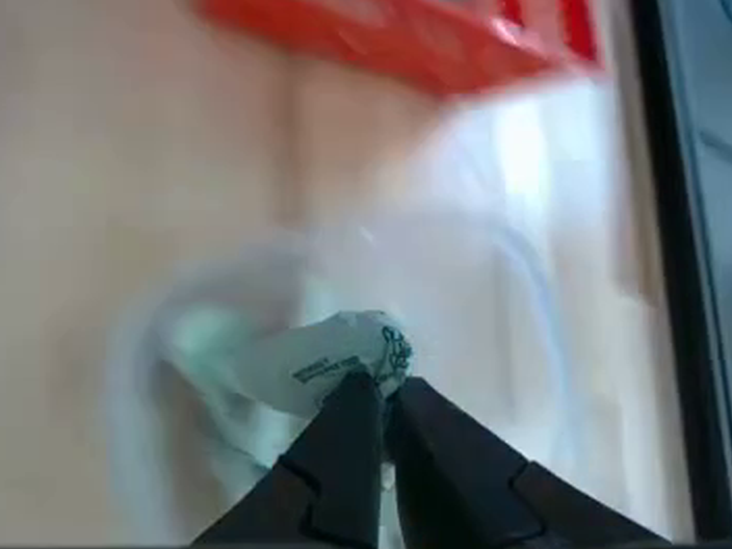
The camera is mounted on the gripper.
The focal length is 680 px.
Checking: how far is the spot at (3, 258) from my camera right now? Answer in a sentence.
Relative to the camera, the spot at (3, 258) sits at a depth of 6.4 inches.
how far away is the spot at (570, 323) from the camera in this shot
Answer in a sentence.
From where the picture was taken, the spot at (570, 323) is about 11.9 inches away.
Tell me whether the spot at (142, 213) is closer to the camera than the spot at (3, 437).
no
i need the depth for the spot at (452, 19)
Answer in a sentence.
In camera coordinates, the spot at (452, 19) has a depth of 8.6 inches.
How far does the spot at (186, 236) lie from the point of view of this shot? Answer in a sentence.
The depth of the spot at (186, 236) is 7.7 inches.
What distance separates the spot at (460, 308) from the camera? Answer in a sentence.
The camera depth at the spot at (460, 308) is 10.3 inches.
